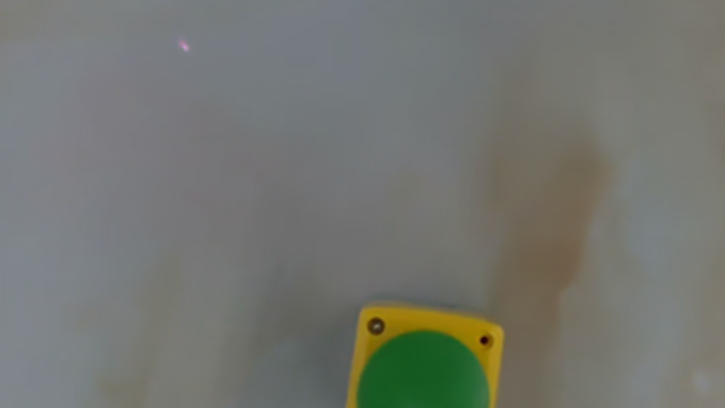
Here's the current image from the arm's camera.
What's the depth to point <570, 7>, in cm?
49.6
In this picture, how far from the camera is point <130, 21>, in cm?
49.7
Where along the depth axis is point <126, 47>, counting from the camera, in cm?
49.7
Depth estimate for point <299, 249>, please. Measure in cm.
49.3
